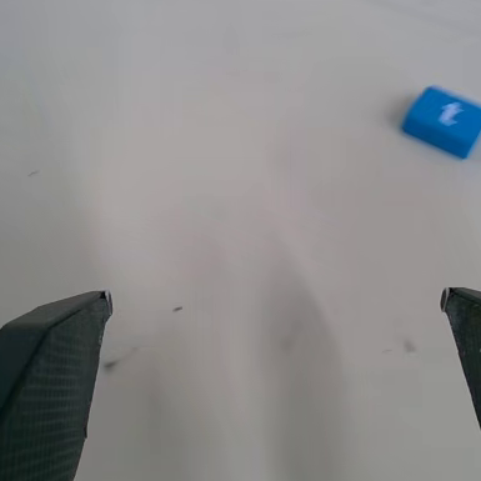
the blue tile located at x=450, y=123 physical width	1.3 in
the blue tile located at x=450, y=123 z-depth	8.8 in
